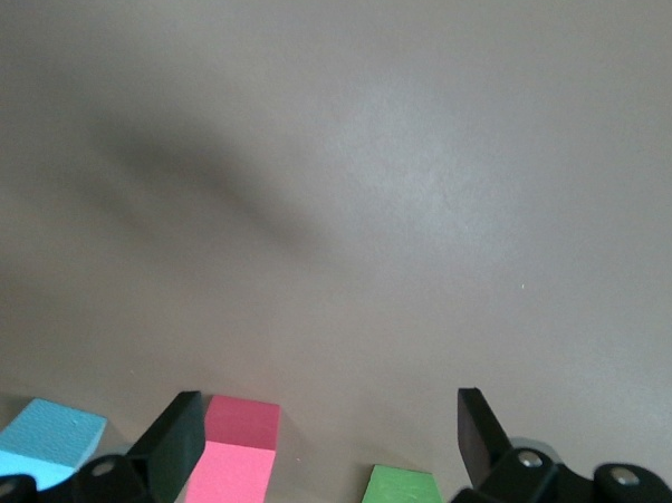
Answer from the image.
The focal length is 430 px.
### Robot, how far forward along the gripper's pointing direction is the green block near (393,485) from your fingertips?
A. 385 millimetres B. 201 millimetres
B. 201 millimetres

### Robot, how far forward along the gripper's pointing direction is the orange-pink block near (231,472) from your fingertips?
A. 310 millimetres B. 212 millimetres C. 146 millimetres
C. 146 millimetres

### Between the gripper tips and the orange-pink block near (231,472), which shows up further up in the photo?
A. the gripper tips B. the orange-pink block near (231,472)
A. the gripper tips

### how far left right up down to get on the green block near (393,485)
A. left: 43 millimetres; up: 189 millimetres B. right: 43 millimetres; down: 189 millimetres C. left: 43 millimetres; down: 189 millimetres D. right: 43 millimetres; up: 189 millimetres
B. right: 43 millimetres; down: 189 millimetres

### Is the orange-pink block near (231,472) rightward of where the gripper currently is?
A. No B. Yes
A. No

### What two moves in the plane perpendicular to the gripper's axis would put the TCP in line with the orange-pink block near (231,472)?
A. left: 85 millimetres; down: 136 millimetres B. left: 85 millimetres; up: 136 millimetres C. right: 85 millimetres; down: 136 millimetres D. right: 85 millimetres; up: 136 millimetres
A. left: 85 millimetres; down: 136 millimetres

